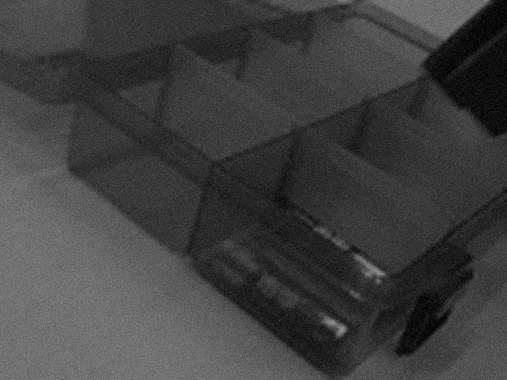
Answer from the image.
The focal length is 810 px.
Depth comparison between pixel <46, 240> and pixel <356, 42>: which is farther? pixel <356, 42>
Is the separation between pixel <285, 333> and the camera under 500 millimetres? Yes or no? yes
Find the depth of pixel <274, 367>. 238 millimetres
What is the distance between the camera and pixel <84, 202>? 277 millimetres
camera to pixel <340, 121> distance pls 299 millimetres
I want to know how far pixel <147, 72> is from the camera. 299 millimetres
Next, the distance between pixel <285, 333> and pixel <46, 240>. 80 millimetres
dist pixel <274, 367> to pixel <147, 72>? 121 millimetres
